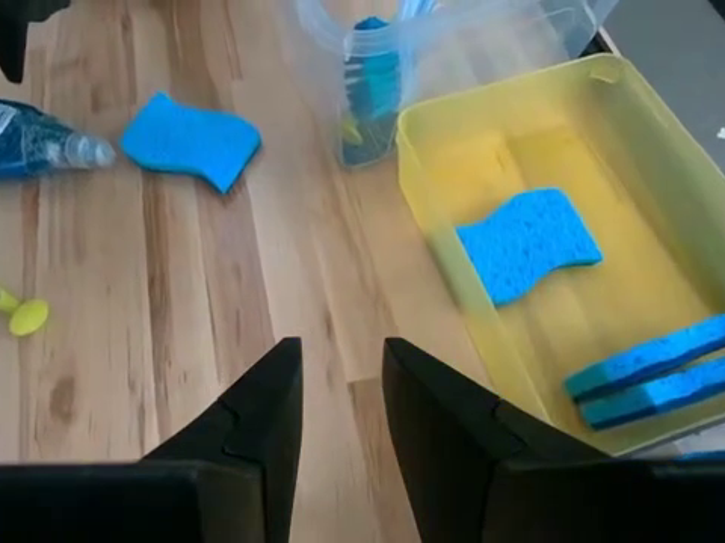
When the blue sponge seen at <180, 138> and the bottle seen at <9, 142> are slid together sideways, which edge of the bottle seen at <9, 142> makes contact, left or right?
right
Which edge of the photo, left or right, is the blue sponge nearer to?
left
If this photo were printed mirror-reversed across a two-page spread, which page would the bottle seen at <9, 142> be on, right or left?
right
